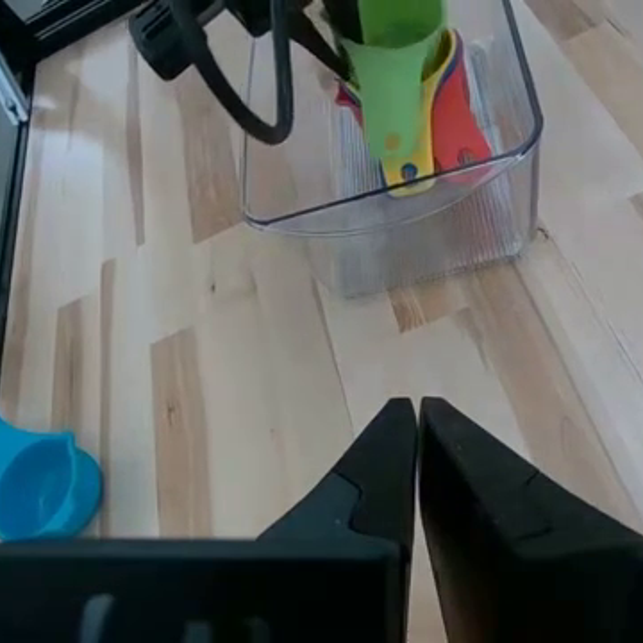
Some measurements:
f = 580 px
* **the light blue measuring cup vert. offset from the gripper axis, wrist cam:** Down 16.5 cm
* **the light blue measuring cup side relative to gripper (left/right):** Left
* **distance from camera to the light blue measuring cup:** 36.9 cm
